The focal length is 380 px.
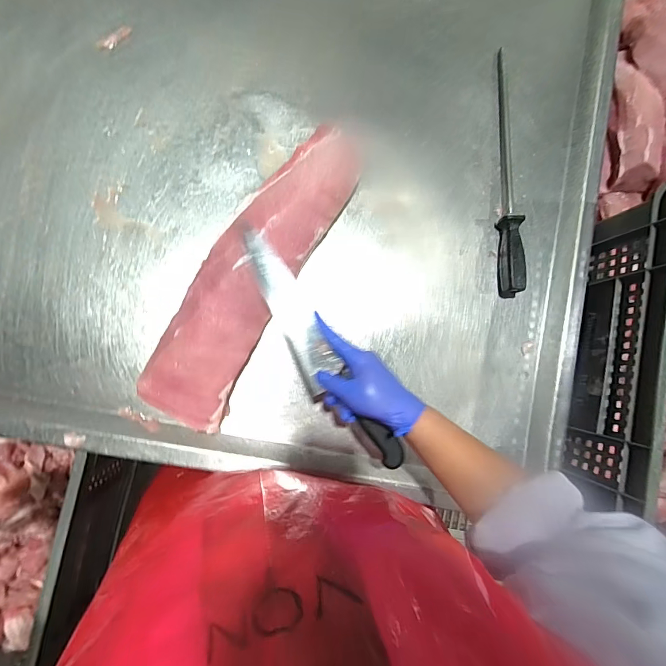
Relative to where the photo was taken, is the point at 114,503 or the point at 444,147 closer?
the point at 444,147

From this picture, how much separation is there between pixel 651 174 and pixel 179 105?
0.882 m

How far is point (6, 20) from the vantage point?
1.842 ft

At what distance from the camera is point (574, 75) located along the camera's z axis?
64.3 cm

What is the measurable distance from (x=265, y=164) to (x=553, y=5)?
56.3 centimetres

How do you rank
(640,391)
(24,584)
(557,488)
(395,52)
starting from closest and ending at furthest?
(557,488)
(640,391)
(395,52)
(24,584)

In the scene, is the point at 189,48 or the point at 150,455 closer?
the point at 150,455

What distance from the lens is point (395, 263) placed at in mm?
603

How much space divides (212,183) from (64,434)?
40.3 centimetres

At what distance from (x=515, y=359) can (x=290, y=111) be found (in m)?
0.532

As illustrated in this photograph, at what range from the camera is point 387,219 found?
1.970 ft

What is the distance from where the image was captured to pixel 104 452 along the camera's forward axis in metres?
0.502

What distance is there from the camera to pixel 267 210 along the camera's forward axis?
529 millimetres

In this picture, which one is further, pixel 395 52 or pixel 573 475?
pixel 395 52

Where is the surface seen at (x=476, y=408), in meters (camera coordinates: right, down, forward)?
(0.226, 0.119, 0.596)

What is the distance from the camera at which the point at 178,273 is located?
555 mm

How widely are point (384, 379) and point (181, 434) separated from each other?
0.971ft

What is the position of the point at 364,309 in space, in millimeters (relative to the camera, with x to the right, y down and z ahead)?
(50, -36, 589)

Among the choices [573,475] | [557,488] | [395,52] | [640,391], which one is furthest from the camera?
[395,52]

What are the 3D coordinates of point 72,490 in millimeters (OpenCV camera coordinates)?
(-406, 245, 590)

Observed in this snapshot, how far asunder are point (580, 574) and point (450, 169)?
0.555 m

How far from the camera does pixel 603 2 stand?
645mm

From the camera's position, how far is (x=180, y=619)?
9.54 inches
